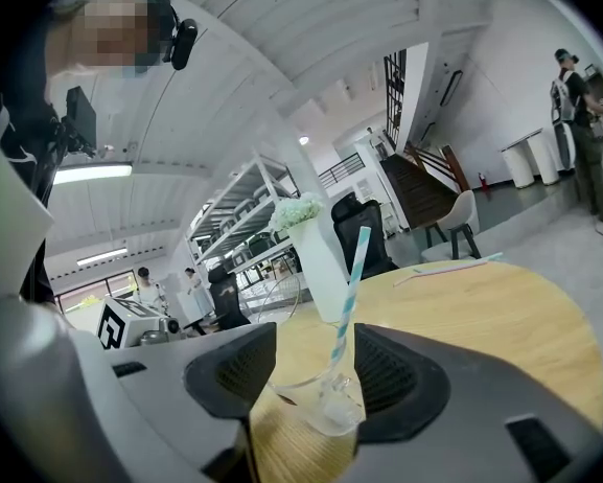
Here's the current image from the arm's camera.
* **point (190, 151) distance from lens:** 1.95 m
* **point (196, 130) distance from lens:** 1.68 m
* **point (180, 307) distance from lens:** 4.18 m
* **point (280, 131) distance from lens:** 1.74 m
* **point (388, 186) distance from lens:** 3.03 m
* **point (347, 247) distance from lens:** 1.36 m
* **viewer distance to point (268, 114):** 1.76 m
* **Euclidean point (268, 114)–point (280, 131):** 0.35 m
